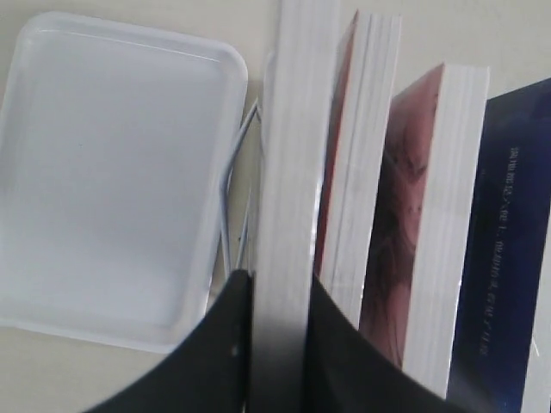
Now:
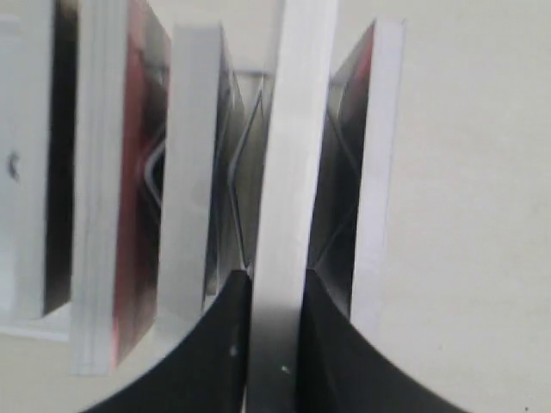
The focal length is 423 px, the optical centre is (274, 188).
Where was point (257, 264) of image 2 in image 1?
moved
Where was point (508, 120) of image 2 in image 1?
out of view
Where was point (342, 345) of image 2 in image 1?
on the gripper
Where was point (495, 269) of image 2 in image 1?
out of view
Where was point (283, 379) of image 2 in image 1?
moved
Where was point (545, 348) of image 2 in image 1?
out of view
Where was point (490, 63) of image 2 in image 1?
out of view
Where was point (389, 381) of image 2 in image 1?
on the gripper
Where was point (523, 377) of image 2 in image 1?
out of view
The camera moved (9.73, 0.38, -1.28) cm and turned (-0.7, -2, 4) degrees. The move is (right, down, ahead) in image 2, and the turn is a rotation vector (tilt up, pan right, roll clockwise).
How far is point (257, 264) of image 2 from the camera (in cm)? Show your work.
Match in image 1: it moved, so can't triangulate
Depth ≈ 9.0 cm
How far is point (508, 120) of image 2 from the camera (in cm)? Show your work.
Match in image 1: out of view, so can't triangulate
Depth ≈ 36.7 cm
